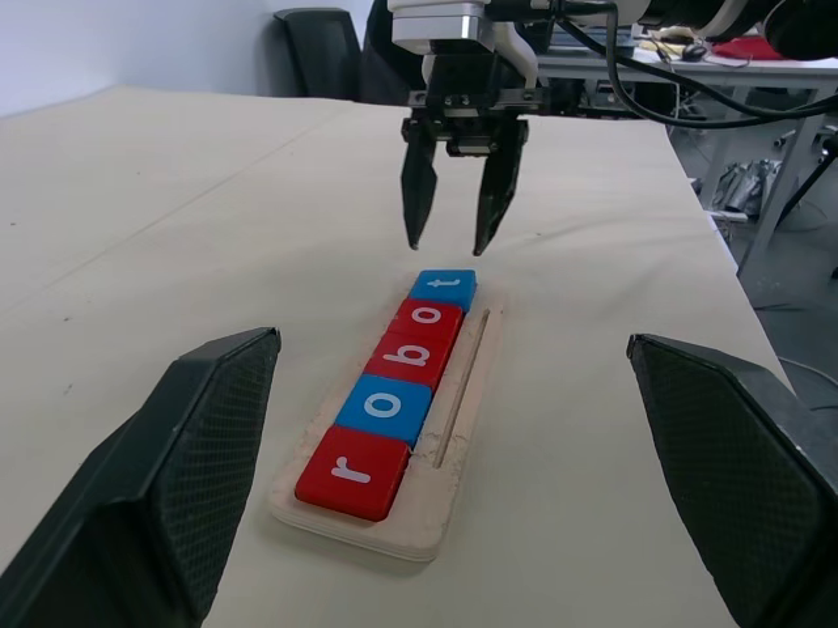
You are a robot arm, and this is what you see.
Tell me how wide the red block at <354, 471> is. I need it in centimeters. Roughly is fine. 3 cm.
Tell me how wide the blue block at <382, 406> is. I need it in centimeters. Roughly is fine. 3 cm.
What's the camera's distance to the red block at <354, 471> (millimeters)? 179 mm.
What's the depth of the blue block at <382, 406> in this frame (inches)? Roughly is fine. 8 in.
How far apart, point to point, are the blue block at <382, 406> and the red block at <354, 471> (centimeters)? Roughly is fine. 3 cm.
